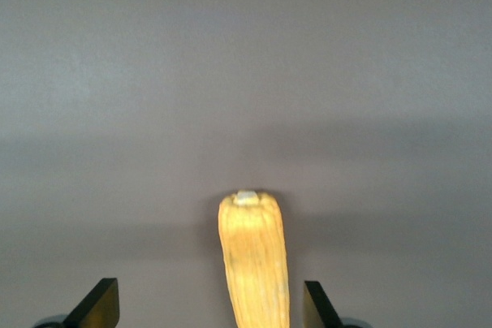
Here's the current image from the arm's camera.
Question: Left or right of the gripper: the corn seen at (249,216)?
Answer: From what I can see, right.

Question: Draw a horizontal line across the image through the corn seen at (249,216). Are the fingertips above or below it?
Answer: In the image, the fingertips are below the corn seen at (249,216).

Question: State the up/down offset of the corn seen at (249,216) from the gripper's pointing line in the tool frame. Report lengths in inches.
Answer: Approximately 0.8 inches up.

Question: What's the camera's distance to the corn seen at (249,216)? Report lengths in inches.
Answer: It's 9.1 inches away.

